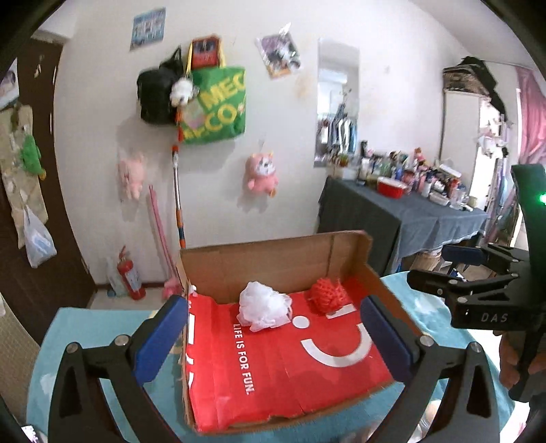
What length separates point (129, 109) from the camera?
2.612 ft

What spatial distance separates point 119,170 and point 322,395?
1.333m

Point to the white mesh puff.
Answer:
(264, 311)

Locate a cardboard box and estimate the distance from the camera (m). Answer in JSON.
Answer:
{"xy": [375, 276], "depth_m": 0.371}

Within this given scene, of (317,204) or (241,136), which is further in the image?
(317,204)

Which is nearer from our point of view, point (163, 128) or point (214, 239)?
point (163, 128)

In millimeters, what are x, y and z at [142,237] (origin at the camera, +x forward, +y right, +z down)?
(1183, -863, 6)

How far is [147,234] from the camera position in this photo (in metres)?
1.184

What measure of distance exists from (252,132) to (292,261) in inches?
36.39

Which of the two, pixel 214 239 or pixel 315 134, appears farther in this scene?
pixel 214 239

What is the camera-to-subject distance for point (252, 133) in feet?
3.474

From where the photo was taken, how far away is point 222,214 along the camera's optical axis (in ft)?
4.114

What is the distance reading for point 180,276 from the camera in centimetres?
32.1

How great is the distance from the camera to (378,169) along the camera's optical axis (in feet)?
3.478

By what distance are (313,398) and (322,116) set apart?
4.287 feet

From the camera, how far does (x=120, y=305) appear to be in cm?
120.6

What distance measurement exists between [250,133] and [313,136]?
37.7 cm

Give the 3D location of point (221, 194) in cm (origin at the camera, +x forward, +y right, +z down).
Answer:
(119.3, -30.8, -24.8)

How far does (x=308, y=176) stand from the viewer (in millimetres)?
1264
